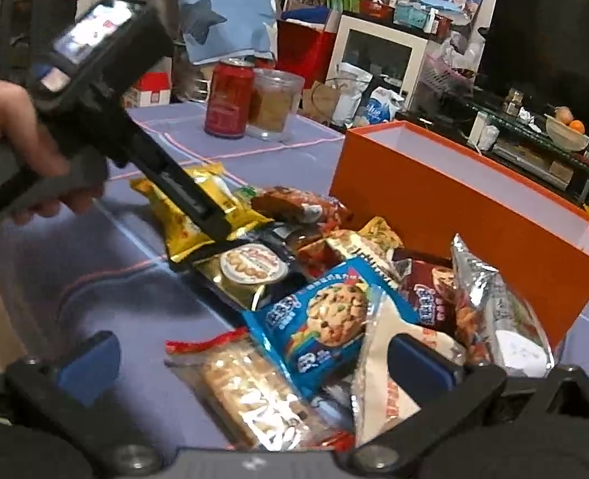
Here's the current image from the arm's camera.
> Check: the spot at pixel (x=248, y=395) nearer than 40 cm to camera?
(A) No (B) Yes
B
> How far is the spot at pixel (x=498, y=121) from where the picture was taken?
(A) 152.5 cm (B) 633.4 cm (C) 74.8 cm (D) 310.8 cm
A
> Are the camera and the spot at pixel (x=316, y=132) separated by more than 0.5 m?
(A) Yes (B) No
A
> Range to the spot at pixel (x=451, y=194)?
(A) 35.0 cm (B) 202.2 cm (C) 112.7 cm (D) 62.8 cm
A
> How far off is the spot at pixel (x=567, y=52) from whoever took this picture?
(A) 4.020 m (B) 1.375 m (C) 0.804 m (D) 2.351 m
B
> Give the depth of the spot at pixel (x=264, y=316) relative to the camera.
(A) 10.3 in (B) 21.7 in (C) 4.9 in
A
